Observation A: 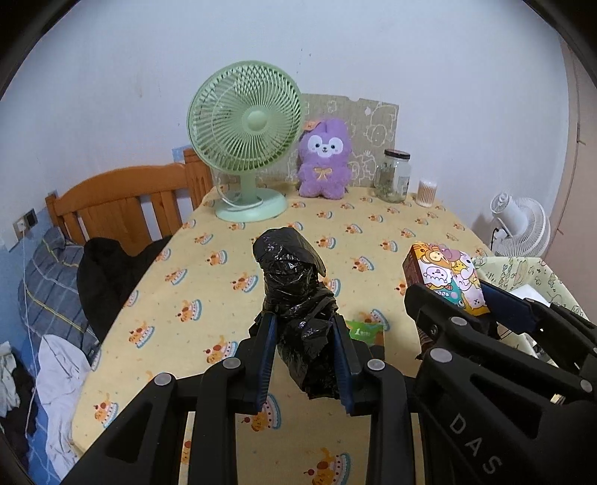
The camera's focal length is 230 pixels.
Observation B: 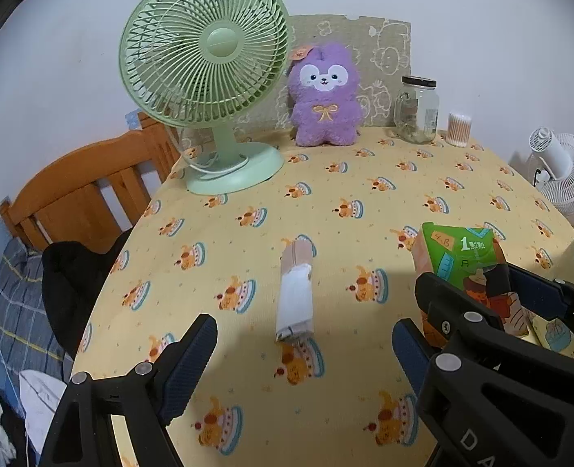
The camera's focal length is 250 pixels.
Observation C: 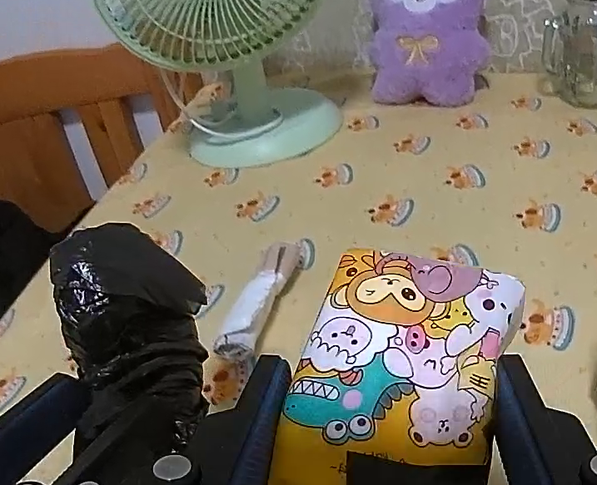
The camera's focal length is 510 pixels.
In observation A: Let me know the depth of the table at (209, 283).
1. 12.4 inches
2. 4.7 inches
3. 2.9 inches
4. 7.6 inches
1.
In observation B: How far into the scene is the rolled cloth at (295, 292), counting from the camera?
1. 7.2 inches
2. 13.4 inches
1.
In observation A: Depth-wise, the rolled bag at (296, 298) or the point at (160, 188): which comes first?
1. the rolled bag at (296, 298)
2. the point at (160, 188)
1.
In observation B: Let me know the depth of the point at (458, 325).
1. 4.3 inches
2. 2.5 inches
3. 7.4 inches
2.
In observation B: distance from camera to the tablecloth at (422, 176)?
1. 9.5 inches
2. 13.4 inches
2.
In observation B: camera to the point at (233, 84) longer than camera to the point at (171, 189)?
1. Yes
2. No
2.
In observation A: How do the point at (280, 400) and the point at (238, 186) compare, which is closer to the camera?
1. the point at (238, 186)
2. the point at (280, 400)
2.
